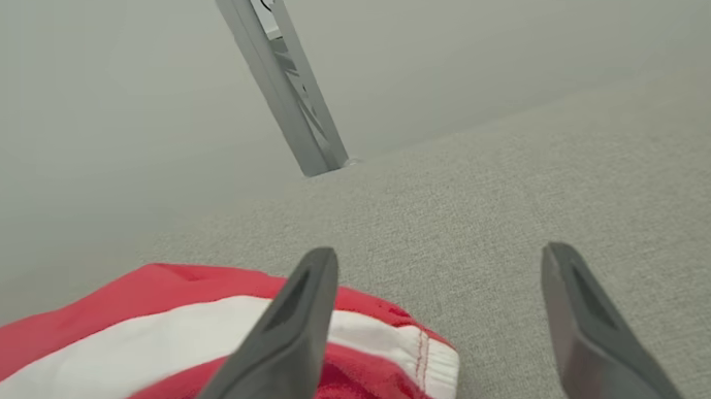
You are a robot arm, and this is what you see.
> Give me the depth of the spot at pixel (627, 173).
About 273 millimetres from the camera.
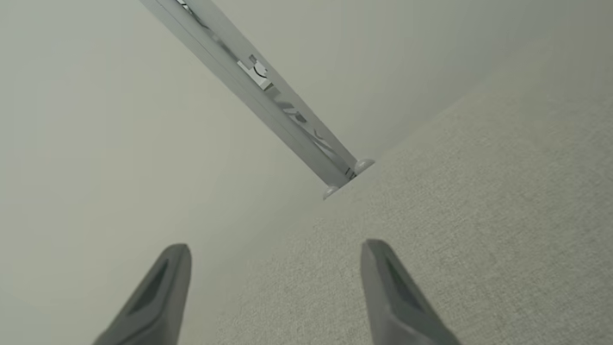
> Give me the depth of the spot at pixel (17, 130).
About 699 millimetres from the camera.
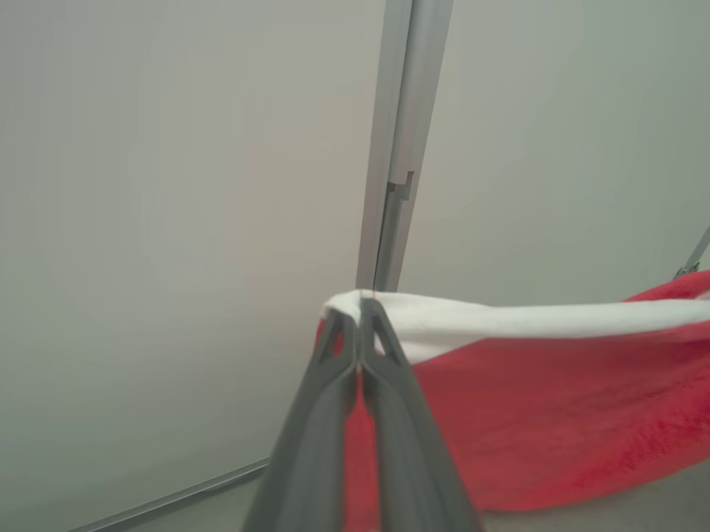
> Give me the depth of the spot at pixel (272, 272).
About 365 millimetres from the camera.
